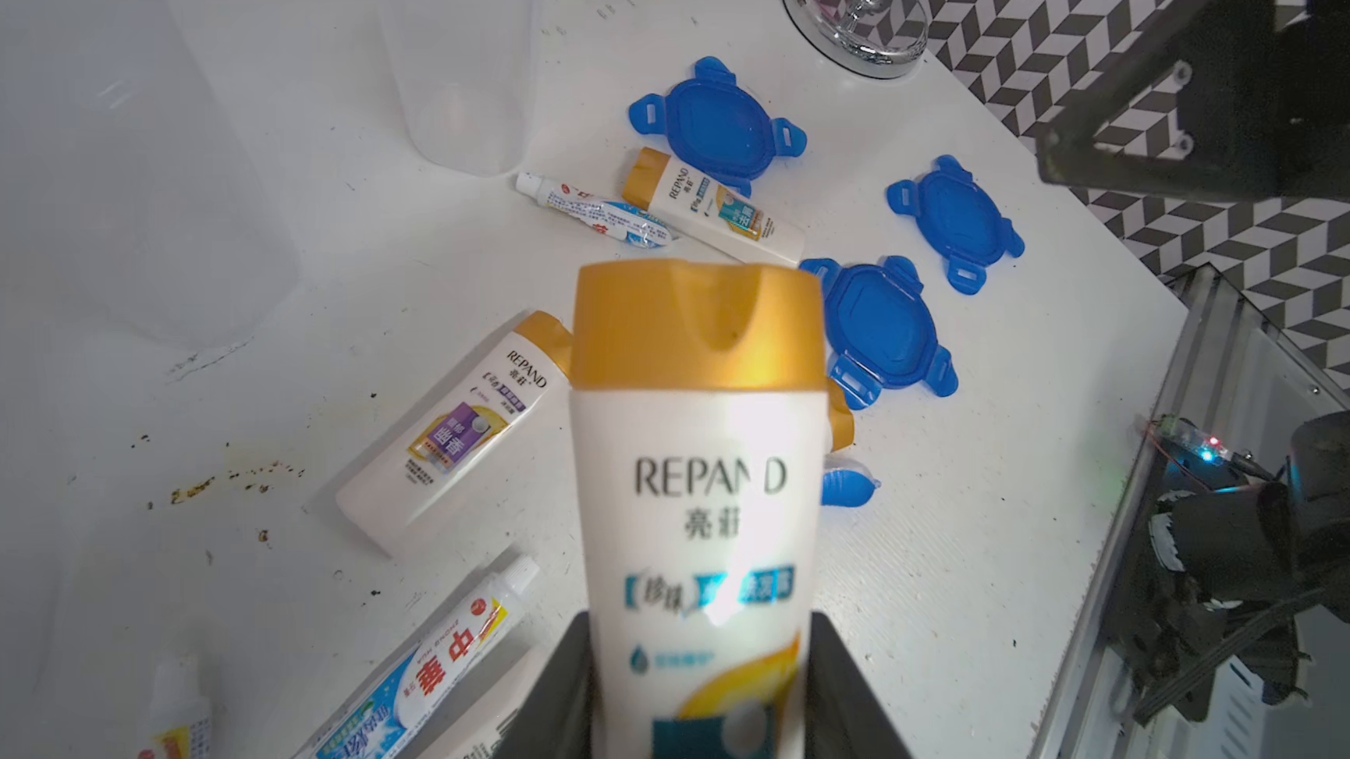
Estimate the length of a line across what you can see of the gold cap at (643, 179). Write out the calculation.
Actual size ~ 3.7 cm
Endpoints: (633, 205), (656, 151)
Size in pixels = sqrt((656 - 633)**2 + (205 - 151)**2) = 59 px
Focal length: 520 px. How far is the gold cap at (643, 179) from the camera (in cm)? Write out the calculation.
Depth = focal length * actual size / size in pixels = 520 * 3.7 / 59 = 32.6 cm
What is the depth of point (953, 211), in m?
0.430
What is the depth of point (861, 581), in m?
0.288
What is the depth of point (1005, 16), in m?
0.526
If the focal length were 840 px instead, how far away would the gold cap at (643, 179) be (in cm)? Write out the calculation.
Depth = focal length * actual size / size in pixels = 840 * 3.7 / 59 = 52.7 cm
